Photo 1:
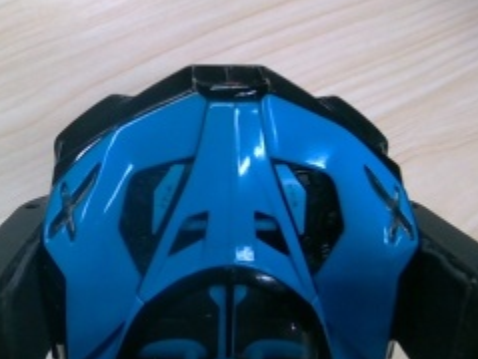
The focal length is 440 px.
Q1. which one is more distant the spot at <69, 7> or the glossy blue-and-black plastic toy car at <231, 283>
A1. The spot at <69, 7>

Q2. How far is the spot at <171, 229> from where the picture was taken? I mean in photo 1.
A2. 6.9 cm

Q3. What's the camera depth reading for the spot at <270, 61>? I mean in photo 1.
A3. 22.7 cm

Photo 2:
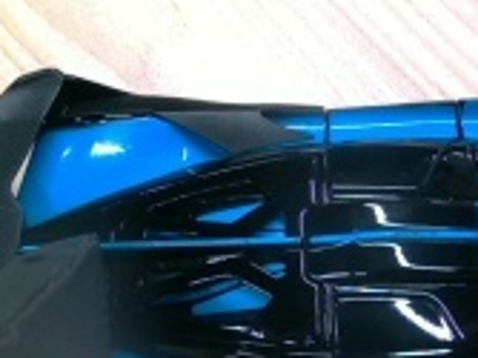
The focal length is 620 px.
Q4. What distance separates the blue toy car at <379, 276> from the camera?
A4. 9.1 cm

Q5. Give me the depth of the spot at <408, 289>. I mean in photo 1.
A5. 8.0 cm

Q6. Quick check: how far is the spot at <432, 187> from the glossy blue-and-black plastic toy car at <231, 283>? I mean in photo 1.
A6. 17.8 cm

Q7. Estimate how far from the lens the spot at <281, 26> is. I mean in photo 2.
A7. 15.9 cm

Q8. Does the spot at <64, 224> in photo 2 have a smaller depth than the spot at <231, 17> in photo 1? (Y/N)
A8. Y

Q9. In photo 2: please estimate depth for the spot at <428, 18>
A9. 15.4 cm

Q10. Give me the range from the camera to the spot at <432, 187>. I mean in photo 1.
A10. 22.0 cm

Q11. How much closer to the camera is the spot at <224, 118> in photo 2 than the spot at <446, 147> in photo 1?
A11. 11.6 cm

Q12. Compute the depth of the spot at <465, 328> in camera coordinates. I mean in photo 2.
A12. 8.9 cm

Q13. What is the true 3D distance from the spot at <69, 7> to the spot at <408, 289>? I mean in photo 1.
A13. 20.6 cm

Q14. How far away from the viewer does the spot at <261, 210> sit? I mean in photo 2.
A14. 10.1 cm

